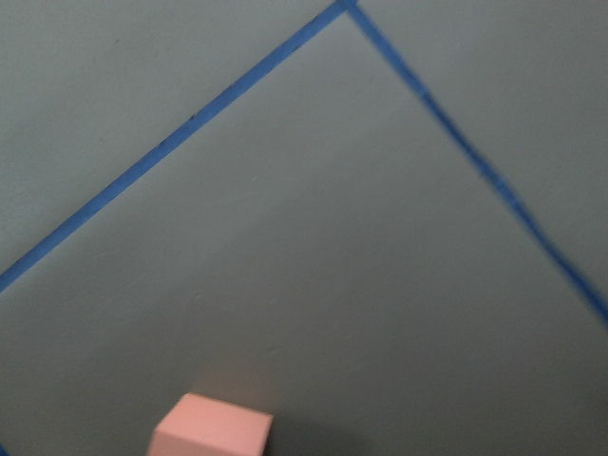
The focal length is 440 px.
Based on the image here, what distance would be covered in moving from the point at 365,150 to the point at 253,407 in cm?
19.6

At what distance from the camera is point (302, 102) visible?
0.308 metres

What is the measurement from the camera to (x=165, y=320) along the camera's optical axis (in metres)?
0.314

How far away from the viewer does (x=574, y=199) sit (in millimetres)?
298

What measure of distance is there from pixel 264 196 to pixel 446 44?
0.534ft

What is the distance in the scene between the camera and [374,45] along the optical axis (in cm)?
30.5

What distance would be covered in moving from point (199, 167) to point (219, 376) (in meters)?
0.149

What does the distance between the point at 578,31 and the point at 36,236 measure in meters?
0.404

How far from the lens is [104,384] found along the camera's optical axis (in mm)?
317

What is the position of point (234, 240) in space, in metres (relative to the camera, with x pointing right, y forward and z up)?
(-0.050, 0.311, -0.007)

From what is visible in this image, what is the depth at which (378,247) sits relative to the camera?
30.6cm

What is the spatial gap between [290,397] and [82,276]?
0.172 metres

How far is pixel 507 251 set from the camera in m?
0.301

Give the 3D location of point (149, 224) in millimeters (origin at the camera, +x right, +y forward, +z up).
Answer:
(-110, 315, 4)

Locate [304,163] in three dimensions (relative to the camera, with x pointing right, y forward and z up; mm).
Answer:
(0, 308, 47)

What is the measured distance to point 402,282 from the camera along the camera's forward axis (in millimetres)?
305

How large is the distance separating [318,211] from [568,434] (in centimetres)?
22.9

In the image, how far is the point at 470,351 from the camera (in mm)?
303
